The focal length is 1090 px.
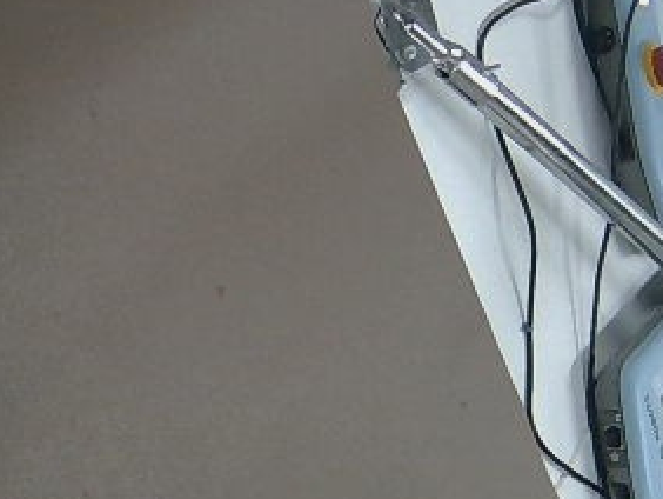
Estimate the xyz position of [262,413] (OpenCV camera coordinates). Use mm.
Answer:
(-19, 45, 297)

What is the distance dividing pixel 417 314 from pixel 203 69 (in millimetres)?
114

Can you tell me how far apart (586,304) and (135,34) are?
0.49 m

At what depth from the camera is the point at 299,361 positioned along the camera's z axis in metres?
0.31

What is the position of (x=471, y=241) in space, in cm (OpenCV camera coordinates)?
(7.5, -0.4, 61.0)

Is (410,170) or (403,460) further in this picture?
(410,170)

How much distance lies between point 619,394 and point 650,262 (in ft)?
0.48

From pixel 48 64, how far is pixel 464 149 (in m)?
0.39

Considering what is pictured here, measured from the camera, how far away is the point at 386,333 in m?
0.35

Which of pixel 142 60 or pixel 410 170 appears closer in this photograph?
pixel 142 60

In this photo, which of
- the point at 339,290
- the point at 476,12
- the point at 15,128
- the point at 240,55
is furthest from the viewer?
the point at 476,12

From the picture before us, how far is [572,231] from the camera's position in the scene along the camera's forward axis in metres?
0.70

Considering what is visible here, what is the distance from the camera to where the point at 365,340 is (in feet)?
1.11

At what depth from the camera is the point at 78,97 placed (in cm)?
26.1

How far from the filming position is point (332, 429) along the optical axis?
320mm

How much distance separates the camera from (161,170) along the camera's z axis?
28.0 cm

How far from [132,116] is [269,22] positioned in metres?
0.07

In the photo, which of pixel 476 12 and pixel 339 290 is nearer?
pixel 339 290

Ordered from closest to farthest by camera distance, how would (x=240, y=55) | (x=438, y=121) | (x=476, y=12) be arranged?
(x=240, y=55) → (x=438, y=121) → (x=476, y=12)

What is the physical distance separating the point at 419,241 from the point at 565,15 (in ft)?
1.38

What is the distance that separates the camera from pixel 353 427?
1.078 ft

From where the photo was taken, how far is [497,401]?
39.3cm

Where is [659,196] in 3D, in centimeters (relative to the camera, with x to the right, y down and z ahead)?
(20.9, -3.3, 74.7)
